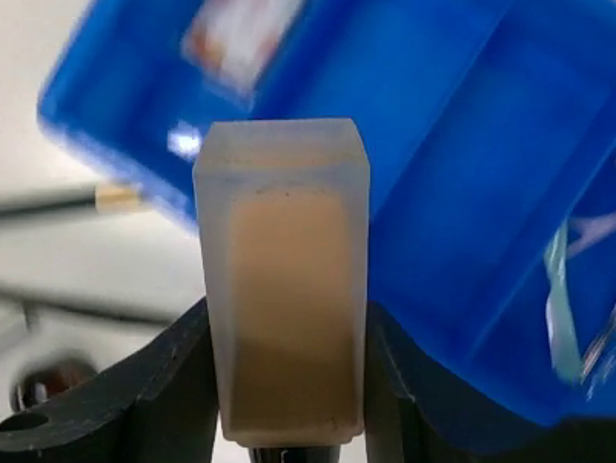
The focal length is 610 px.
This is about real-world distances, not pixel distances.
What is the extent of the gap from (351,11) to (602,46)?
14.3 cm

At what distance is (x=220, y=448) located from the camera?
387 mm

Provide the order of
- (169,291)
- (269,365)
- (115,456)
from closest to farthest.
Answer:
(115,456), (269,365), (169,291)

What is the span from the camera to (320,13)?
1.059ft

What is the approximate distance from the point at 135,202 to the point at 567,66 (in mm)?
275

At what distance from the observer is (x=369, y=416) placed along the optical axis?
4.36 inches

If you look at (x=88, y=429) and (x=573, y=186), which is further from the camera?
(x=573, y=186)

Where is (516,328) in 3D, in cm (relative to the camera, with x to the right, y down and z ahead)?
(12.6, 5.8, 36.0)

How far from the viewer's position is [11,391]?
370mm

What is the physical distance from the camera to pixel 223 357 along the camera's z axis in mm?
119

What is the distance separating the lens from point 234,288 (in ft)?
0.371

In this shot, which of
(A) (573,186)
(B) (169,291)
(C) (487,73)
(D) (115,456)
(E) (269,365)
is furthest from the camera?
(B) (169,291)

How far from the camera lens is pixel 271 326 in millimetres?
116

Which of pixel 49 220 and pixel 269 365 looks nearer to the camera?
pixel 269 365

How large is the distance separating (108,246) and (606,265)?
1.006ft

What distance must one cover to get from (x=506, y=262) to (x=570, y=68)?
11.9cm

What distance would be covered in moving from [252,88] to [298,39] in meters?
0.054

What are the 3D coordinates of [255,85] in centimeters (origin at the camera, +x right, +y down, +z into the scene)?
(-3.1, -8.7, 35.9)

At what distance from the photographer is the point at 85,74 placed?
311mm

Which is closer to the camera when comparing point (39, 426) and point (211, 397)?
point (39, 426)

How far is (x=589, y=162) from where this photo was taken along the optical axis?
0.319 m

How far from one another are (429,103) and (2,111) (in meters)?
0.273

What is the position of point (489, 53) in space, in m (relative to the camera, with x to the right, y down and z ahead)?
(0.108, -0.106, 0.356)
